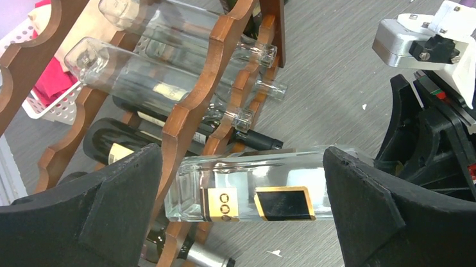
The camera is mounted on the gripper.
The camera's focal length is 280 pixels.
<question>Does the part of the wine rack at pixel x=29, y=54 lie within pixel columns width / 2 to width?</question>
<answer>No.</answer>
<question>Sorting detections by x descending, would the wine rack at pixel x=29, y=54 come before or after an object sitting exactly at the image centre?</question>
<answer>After.</answer>
